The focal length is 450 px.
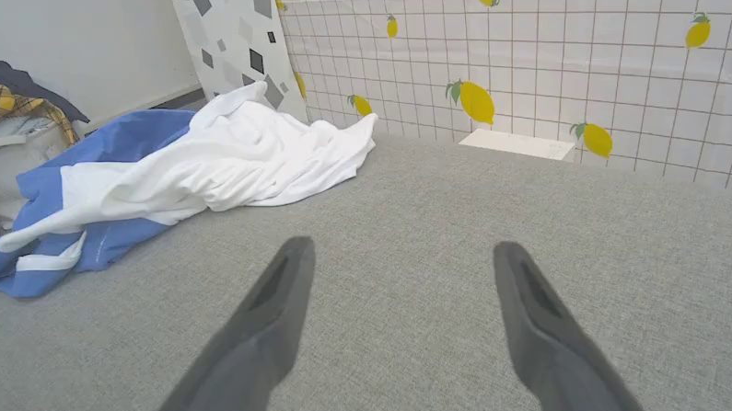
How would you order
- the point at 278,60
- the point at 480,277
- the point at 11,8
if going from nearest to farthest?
the point at 480,277, the point at 278,60, the point at 11,8

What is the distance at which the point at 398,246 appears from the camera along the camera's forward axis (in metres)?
0.31

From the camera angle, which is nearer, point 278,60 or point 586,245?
point 586,245

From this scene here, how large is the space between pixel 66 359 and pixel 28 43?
173.3 cm

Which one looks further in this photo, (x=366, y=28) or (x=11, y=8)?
(x=11, y=8)

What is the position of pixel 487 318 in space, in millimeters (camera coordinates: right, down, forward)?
(66, 61, 239)

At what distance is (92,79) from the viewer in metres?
1.73

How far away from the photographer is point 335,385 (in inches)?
8.72

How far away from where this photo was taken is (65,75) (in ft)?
5.49

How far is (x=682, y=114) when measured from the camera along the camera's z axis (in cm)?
69.7

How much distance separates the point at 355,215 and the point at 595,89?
0.62 m

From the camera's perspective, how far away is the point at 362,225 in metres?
0.33

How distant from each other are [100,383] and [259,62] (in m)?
1.21

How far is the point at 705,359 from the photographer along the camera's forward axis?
0.20 m

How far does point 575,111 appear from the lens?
81.2 cm

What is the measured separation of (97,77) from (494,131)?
1.55 meters

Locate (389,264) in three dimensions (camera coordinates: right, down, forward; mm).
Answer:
(16, 38, 292)

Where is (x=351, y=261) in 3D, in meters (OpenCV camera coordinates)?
(-0.009, 0.037, 0.300)

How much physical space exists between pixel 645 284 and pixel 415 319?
0.13m

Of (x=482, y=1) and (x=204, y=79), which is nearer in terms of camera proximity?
(x=482, y=1)

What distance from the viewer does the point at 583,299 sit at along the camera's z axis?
0.780 feet

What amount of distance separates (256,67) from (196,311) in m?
1.20

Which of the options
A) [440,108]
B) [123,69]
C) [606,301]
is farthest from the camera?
[123,69]
